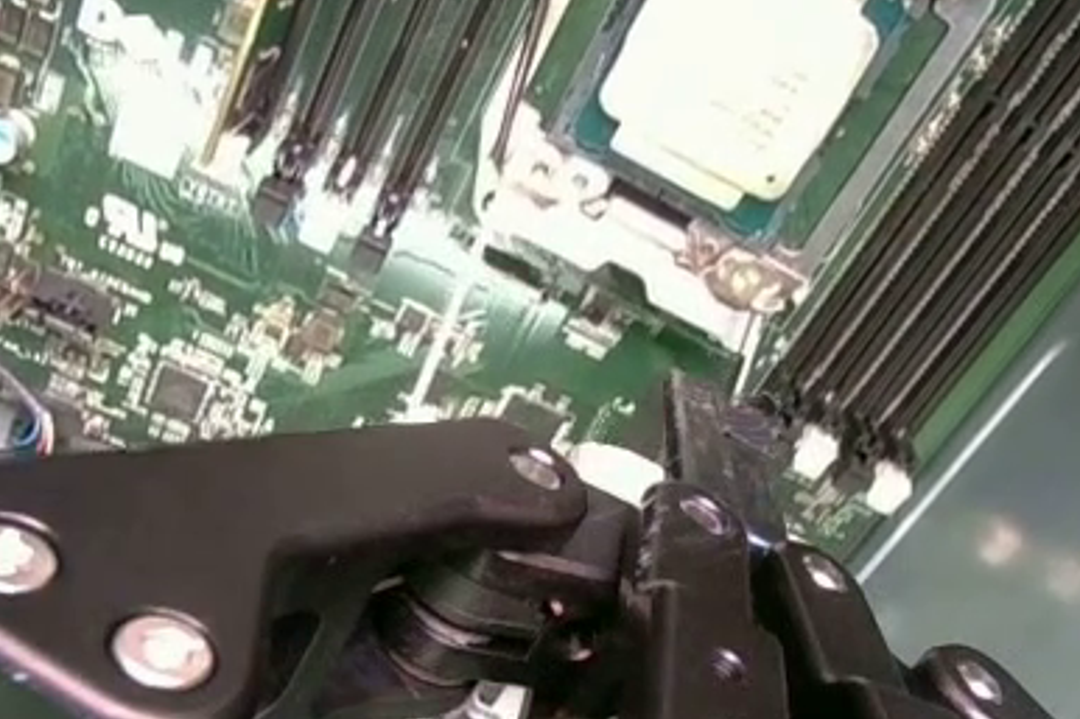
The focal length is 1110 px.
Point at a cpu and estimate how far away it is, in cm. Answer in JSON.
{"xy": [745, 46], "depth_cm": 20.4}
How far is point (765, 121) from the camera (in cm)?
21.2
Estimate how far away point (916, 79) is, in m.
0.21
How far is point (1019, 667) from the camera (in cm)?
21.3
